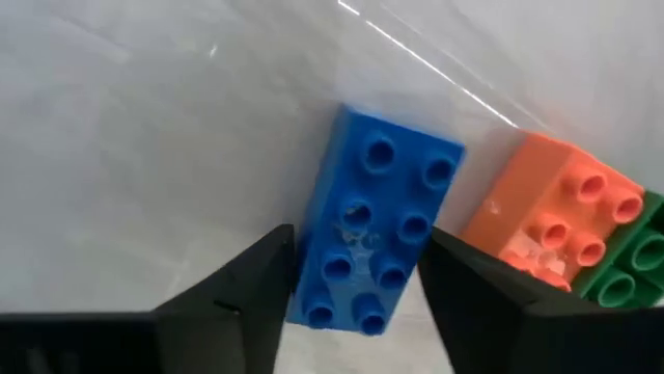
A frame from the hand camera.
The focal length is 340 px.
the orange block at pixel (556, 212) distance to camera = 10.0 cm
the blue block at pixel (375, 234)–the green block at pixel (628, 264) distance = 8.6 cm
distance the orange block at pixel (556, 212) to the spot at (658, 105) = 5.4 cm
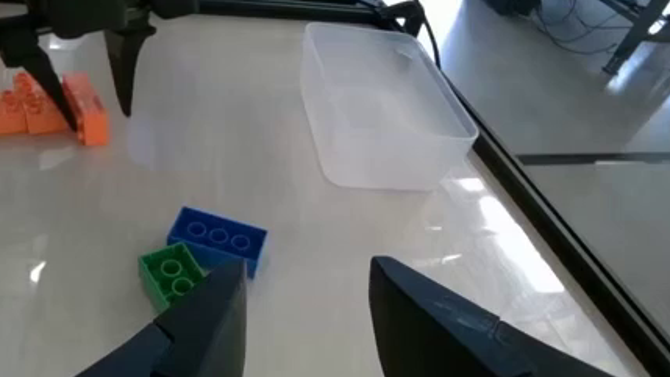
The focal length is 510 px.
the spot at (570, 86) distance to camera = 271.0 cm
the orange block at pixel (91, 124)–the spot at (280, 28) distance = 32.4 cm
distance the spot at (570, 86) to the spot at (609, 122) = 30.1 cm
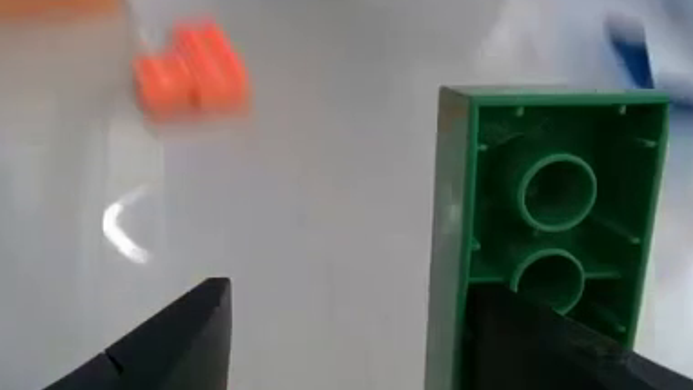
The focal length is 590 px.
the spot at (185, 102) distance to camera = 35.7 cm
the green block at pixel (543, 256)–the spot at (75, 202) distance = 26.5 cm
distance the spot at (164, 151) to the spot at (410, 118) = 16.1 cm
